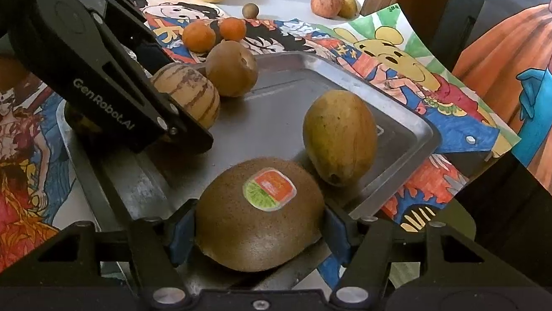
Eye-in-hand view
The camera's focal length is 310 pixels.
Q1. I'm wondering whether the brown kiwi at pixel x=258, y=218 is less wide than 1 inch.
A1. no

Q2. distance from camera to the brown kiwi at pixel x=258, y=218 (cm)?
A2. 11.1 centimetres

